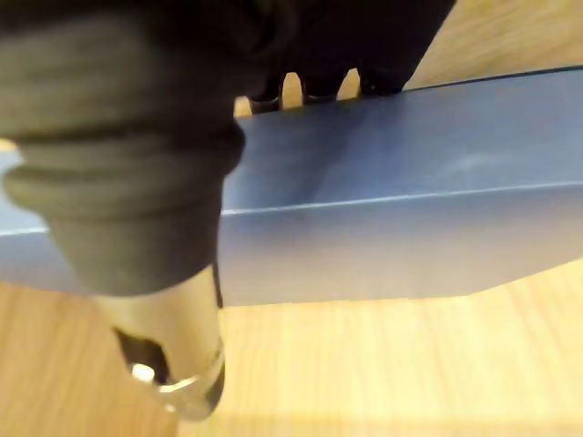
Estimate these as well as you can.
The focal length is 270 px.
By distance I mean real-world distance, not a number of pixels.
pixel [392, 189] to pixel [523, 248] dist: 2.8 in
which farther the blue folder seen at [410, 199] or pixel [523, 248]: pixel [523, 248]
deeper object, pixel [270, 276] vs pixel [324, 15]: pixel [270, 276]
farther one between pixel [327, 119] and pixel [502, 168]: pixel [327, 119]
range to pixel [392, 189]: 3.5 in
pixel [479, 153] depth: 3.4 in
